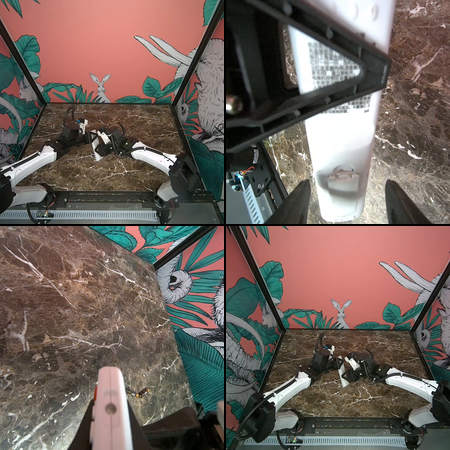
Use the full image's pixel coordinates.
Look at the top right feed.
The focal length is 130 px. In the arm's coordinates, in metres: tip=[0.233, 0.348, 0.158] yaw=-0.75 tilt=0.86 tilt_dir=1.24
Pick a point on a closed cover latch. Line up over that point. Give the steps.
Closed cover latch: at (342, 179)
Going straight down, the gripper lands at: (348, 186)
Error right in the image ~ -0.003 m
Error up in the image ~ 0.005 m
Image right, in the arm's axes = (cos(yaw), sin(yaw)) = (cos(-0.75), sin(-0.75)) = (0.732, -0.682)
Image up, in the arm's axes = (-sin(yaw), cos(yaw)) = (0.682, 0.732)
Move = error right * image right + error up * image up = -0.003 * (0.732, -0.682) + 0.005 * (0.682, 0.732) = (0.001, 0.006) m
Goal = tip + move = (0.233, 0.348) + (0.001, 0.006) = (0.234, 0.354) m
Distance to move = sqrt(0.001**2 + 0.006**2) = 0.006 m
Lined up before the move (within 0.02 m)? 0.006 < 0.02, so yes
